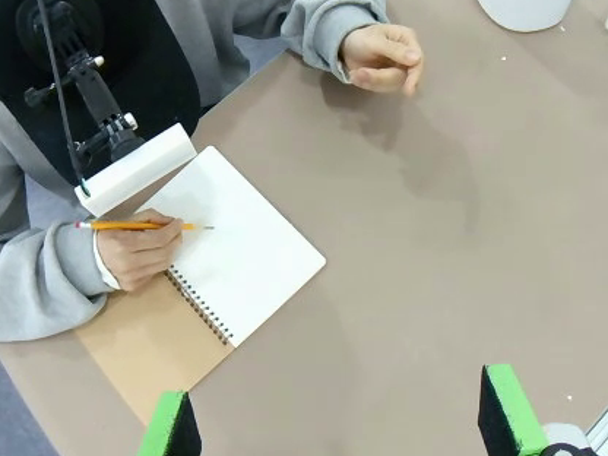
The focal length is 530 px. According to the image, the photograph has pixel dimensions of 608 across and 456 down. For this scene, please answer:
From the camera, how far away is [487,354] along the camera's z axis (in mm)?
540

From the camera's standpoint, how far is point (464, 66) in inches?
25.30

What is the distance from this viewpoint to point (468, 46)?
2.137 ft

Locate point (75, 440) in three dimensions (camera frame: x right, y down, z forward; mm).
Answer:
(-274, 256, 559)

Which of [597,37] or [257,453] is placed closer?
[257,453]

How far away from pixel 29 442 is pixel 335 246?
1346 mm

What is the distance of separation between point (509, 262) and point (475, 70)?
0.25m

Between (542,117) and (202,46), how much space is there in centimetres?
44.9

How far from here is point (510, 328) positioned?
1.786 feet

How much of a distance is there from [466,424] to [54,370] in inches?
19.21

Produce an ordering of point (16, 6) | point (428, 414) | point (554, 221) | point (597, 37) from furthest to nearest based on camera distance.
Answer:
point (597, 37), point (554, 221), point (428, 414), point (16, 6)

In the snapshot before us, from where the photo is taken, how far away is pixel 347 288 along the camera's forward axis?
57.8 centimetres

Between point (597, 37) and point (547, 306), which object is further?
point (597, 37)

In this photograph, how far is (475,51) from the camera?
25.48 inches

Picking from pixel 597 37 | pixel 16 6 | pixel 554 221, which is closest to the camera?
pixel 16 6

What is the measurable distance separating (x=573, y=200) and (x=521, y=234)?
0.274 ft

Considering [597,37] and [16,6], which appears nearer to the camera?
[16,6]

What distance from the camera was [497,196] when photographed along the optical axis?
0.59 meters

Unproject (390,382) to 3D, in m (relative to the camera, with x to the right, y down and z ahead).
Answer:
(0.093, 0.164, 0.543)

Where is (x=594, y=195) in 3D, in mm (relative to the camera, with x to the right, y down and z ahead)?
(352, -40, 574)

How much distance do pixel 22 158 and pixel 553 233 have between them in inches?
25.41

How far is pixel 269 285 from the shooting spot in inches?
23.11

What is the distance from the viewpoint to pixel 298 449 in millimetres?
533
